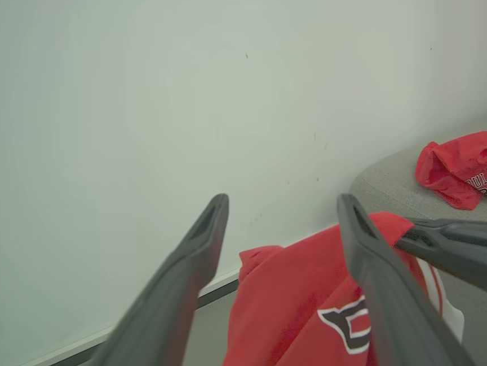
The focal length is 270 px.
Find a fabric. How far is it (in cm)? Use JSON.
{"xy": [464, 168], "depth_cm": 45.5}
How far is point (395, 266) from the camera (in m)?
0.08
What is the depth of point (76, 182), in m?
0.48
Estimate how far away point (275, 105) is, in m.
0.62
